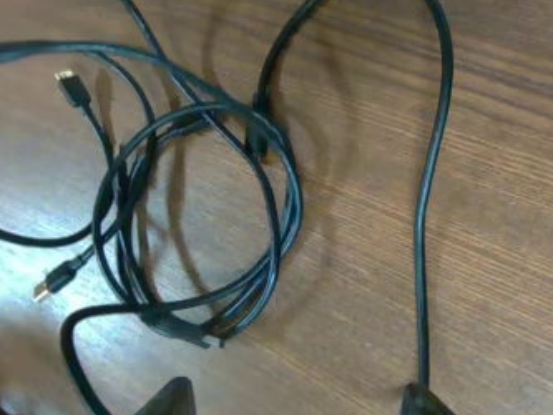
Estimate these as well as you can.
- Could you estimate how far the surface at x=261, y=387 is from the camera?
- 12.7 inches from the camera.
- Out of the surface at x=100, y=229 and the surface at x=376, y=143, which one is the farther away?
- Looks like the surface at x=100, y=229.
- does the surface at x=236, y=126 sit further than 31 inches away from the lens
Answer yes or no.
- No.
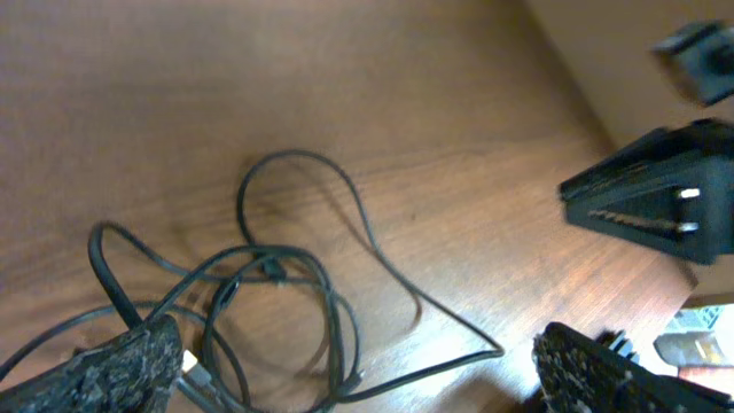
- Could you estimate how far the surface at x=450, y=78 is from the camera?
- 24.1 inches from the camera.
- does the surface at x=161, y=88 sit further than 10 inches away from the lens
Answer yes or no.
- Yes.
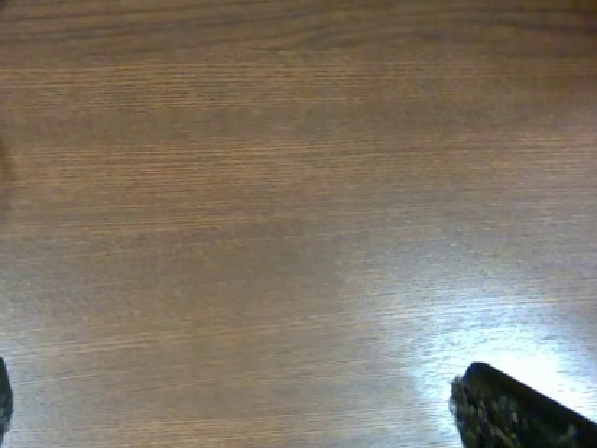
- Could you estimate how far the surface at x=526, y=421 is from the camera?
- 3.2 inches from the camera.
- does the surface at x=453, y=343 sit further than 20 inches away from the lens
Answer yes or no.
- No.
